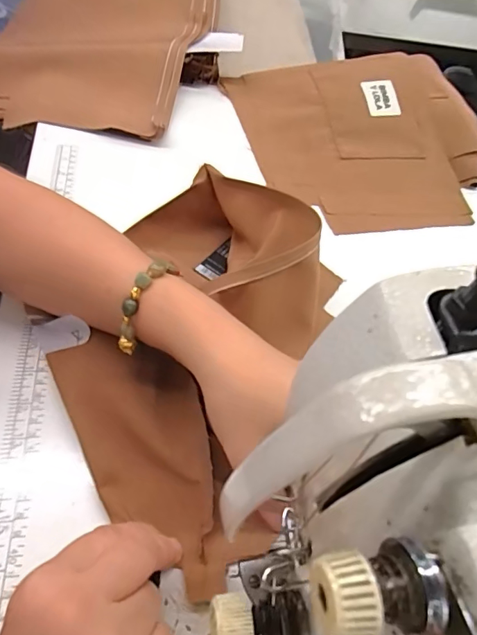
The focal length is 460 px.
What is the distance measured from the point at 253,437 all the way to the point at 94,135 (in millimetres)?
403

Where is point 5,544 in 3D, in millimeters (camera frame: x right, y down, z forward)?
(-135, 132, 262)

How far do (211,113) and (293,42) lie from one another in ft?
1.145

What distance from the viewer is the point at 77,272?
11.42 inches

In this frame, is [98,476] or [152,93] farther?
[152,93]

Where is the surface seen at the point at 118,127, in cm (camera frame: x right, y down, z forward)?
(-13.4, -21.2, 49.7)

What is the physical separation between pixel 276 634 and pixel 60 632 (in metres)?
0.090

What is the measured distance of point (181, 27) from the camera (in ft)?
2.177

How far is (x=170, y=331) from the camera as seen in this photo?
0.900 ft

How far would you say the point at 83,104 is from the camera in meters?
0.533

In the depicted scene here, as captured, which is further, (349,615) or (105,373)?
(105,373)

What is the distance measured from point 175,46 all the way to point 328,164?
26.7 cm

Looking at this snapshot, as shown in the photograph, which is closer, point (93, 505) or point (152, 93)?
point (93, 505)

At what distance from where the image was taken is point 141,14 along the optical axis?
0.669 meters

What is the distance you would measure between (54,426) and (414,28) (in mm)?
970

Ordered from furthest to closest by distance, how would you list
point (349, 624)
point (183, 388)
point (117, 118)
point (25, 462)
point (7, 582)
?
point (117, 118), point (183, 388), point (25, 462), point (7, 582), point (349, 624)

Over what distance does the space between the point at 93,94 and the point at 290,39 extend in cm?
43.2

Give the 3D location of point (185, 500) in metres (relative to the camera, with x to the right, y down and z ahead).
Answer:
(-0.033, 0.113, 0.282)

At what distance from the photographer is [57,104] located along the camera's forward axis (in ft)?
1.730

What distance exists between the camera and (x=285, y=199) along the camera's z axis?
390 mm

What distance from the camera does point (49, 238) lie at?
29.1 cm

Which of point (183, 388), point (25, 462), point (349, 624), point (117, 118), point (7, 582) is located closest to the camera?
point (349, 624)

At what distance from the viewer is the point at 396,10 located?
0.879m
